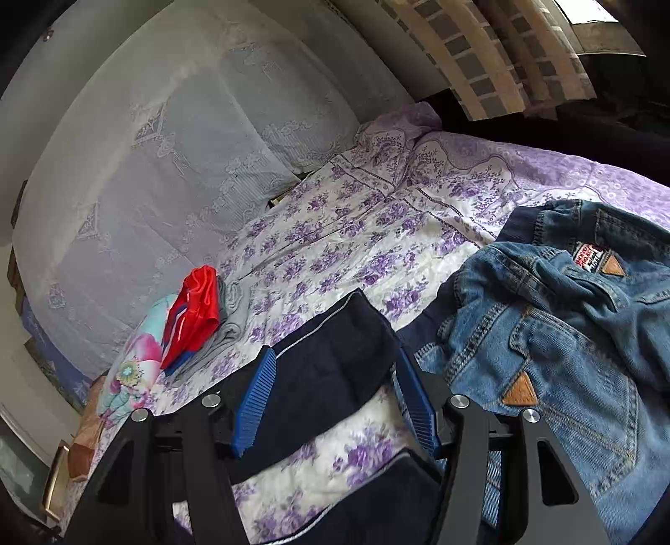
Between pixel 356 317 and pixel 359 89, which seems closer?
pixel 356 317

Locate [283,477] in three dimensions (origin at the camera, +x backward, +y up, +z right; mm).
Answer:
(-181, -172, -48)

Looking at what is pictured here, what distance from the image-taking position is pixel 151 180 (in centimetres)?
62.5

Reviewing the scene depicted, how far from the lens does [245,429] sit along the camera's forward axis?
6.9cm

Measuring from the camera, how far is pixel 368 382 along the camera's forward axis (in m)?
0.21

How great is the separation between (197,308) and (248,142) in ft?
1.53

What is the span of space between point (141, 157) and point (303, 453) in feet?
3.04

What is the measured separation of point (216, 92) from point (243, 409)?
0.82m

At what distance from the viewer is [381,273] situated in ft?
1.10

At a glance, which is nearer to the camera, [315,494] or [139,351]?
[315,494]

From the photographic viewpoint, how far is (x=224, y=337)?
0.48 meters

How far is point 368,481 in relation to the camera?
0.14 m

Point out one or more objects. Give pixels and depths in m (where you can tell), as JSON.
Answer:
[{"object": "pale lace-patterned cloth", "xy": [138, 175]}, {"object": "navy pant leg", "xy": [331, 359], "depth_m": 0.264}, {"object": "red garment", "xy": [197, 310], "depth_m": 0.427}]

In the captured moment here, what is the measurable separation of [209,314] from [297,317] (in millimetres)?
187

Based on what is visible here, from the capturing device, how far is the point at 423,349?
186 millimetres

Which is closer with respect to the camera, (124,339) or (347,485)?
(347,485)

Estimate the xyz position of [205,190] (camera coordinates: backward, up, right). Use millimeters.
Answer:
(-654, 281, -386)

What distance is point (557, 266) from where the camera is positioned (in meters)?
0.13
